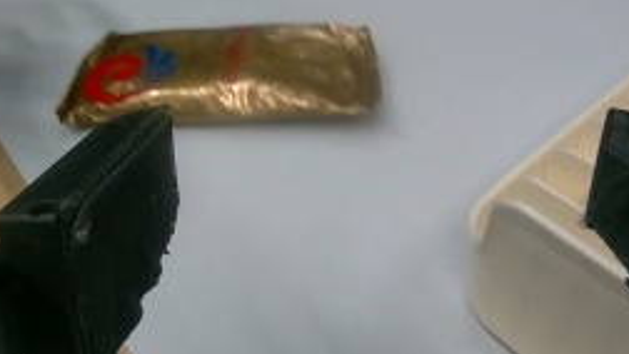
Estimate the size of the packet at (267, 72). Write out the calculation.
Real span ≈ 19.6 cm
Endpoints: (74, 81), (378, 67)
Apparent span = √((378 - 74)² + (81 - 67)²) = 304 px
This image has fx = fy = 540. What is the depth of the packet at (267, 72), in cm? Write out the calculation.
Depth = focal length · real span / apparent span = 540 · 19.6 / 304 = 34.8 cm
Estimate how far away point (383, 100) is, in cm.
35.2
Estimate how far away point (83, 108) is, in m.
0.329
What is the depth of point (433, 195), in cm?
28.8
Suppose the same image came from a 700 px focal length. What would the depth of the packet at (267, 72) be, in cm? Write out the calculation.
Depth = focal length · real span / apparent span = 700 · 19.6 / 304 = 45.1 cm
